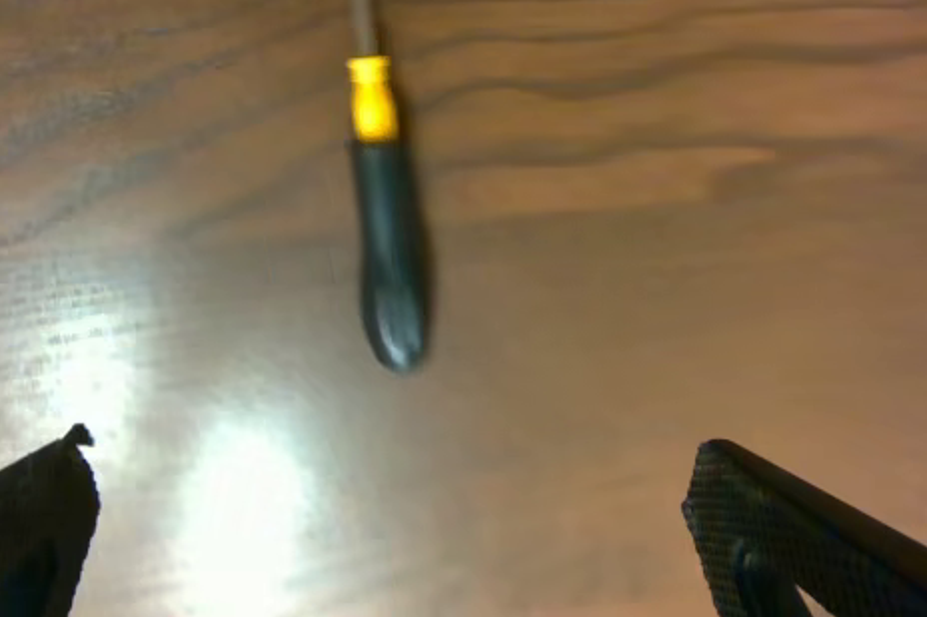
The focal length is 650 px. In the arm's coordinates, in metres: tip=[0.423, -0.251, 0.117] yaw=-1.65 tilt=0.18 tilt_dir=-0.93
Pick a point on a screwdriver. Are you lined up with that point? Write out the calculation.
Screwdriver: pixel (394, 238)
Going straight down, the gripper lands at: (336, 247)
Error right in the image ≈ 0.018 m
Error up in the image ≈ 0.006 m
Image right, in the arm's axes = (cos(yaw), sin(yaw)) = (cos(-1.65), sin(-1.65)) = (-0.079, -0.997)
Image up, in the arm's axes = (-sin(yaw), cos(yaw)) = (0.997, -0.079)
Move = error right × image right + error up × image up = 0.018 × (-0.079, -0.997) + 0.006 × (0.997, -0.079) = (0.005, -0.018) m
New position = tip + move = (0.423, -0.251) + (0.005, -0.018) = (0.428, -0.269) m
Length of the move = √(0.005² + (-0.018)²) = 0.019 m
Lined up (within 0.02 m)? 0.019 < 0.02, so yes
